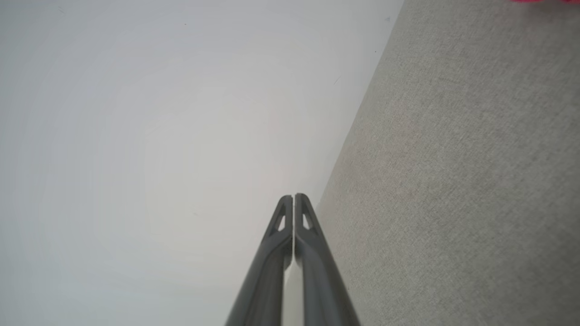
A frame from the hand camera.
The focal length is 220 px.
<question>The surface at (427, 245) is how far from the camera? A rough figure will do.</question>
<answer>It's about 19 cm away.</answer>
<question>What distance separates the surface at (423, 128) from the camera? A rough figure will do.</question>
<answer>It's roughly 21 cm from the lens.</answer>
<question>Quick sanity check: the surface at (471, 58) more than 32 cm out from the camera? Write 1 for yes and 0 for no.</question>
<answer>0</answer>
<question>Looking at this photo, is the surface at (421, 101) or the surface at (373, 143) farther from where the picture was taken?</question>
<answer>The surface at (373, 143) is farther.</answer>
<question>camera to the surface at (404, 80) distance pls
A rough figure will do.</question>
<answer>27 cm, roughly.</answer>
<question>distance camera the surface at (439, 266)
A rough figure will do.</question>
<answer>Close to 17 cm.</answer>
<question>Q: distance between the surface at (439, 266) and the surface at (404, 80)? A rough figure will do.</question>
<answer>~21 cm</answer>
